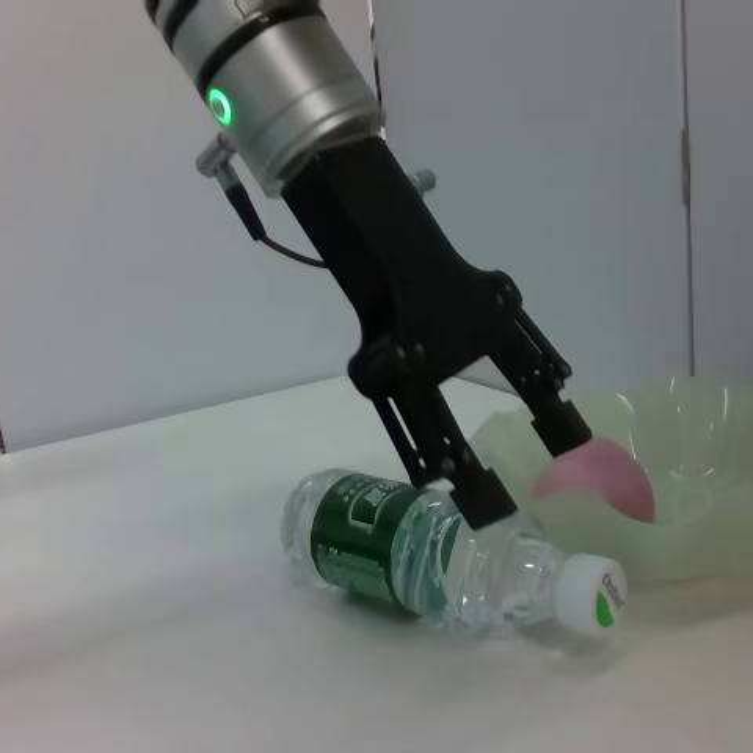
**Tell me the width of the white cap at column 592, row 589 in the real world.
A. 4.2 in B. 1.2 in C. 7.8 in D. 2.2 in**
B.

